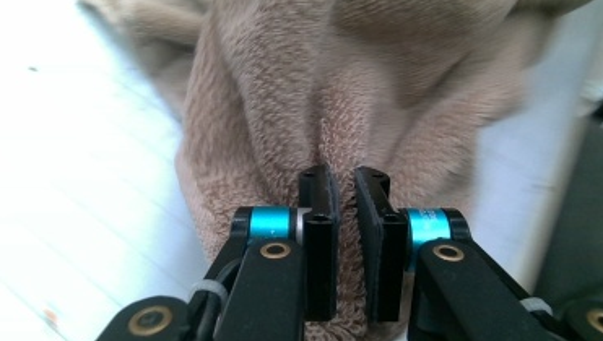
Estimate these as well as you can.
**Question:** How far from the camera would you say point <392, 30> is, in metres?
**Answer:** 0.152

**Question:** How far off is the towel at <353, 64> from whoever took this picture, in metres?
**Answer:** 0.140

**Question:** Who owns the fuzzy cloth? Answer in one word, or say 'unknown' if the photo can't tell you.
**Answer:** Unknown

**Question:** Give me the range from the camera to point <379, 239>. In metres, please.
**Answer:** 0.077

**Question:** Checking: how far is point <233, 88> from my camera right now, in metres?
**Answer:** 0.123

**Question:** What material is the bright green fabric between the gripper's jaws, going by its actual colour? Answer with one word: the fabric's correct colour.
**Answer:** Brown

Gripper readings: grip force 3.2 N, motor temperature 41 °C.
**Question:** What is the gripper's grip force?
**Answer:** The gripper's grip force is 3.2 N.

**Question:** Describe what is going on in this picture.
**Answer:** A black gripper with two jaws and bright blue parts is closing around a fold of soft, fuzzy brown cloth. The cloth hangs or bunches up in front of a pale surface. The background is blurry, with a dark area on the right.

